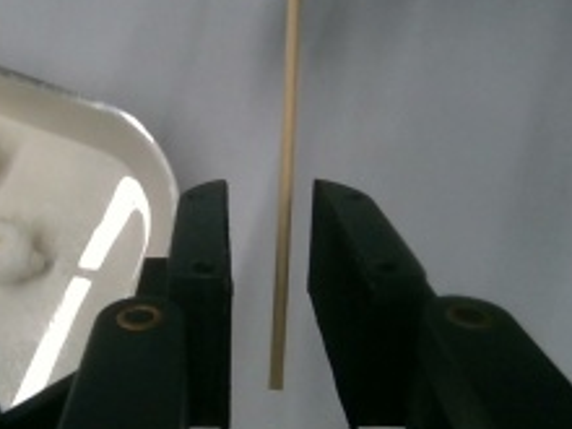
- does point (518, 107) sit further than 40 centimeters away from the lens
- nope
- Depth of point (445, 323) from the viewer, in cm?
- about 7 centimeters
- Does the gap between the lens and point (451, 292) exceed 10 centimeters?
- yep
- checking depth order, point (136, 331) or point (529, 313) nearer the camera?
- point (136, 331)
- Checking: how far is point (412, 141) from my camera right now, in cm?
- about 16 centimeters
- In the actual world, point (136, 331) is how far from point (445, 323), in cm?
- about 4 centimeters
